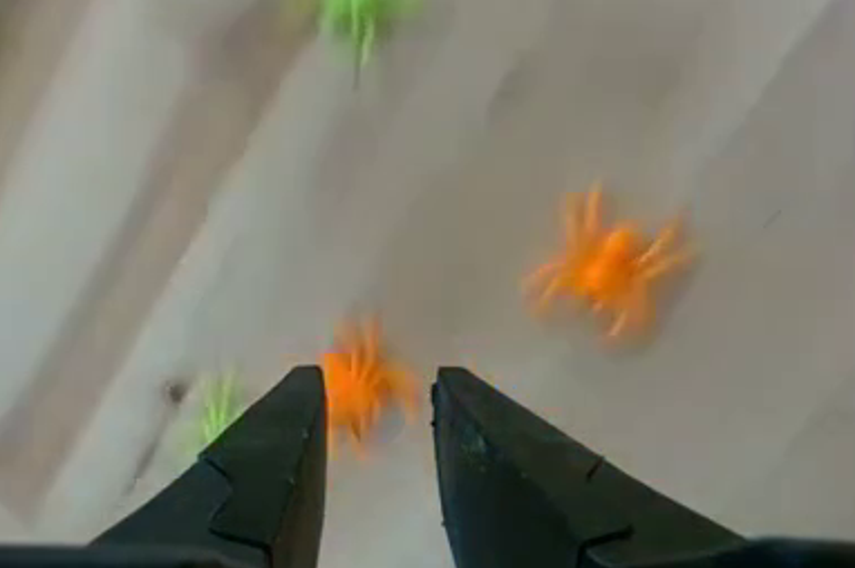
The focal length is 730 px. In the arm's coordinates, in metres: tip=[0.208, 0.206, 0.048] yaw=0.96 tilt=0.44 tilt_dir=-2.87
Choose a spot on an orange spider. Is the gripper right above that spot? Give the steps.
Orange spider: at (368, 381)
Spot straight below the gripper: (454, 344)
Error right in the picture ≈ -0.021 m
Error up in the picture ≈ -0.011 m
Picture right, in the arm's axes = (cos(yaw), sin(yaw)) = (cos(0.96), sin(0.96)) = (0.574, 0.819)
Picture up, in the arm's axes = (-sin(yaw), cos(yaw)) = (-0.819, 0.574)
Move = error right × picture right + error up × picture up = -0.021 × (0.574, 0.819) + (-0.011) × (-0.819, 0.574) = (-0.003, -0.024) m
Target = tip + move = (0.208, 0.206) + (-0.003, -0.024) = (0.205, 0.182) m
Length of the move = √((-0.003)² + (-0.024)²) = 0.024 m
Lined up (within 0.02 m)? 0.024 ≥ 0.02, so no
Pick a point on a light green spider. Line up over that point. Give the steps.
Light green spider: at (222, 385)
Spot straight below the gripper: (454, 344)
Error right in the picture ≈ -0.058 m
Error up in the picture ≈ -0.014 m
Picture right, in the arm's axes = (cos(yaw), sin(yaw)) = (cos(0.96), sin(0.96)) = (0.574, 0.819)
Picture up, in the arm's axes = (-sin(yaw), cos(yaw)) = (-0.819, 0.574)
Move = error right × picture right + error up × picture up = -0.058 × (0.574, 0.819) + (-0.014) × (-0.819, 0.574) = (-0.022, -0.056) m
Target = tip + move = (0.208, 0.206) + (-0.022, -0.056) = (0.186, 0.150) m
Length of the move = √((-0.022)² + (-0.056)²) = 0.060 m
Lined up before moving (within 0.02 m)? 0.060 ≥ 0.02, so no
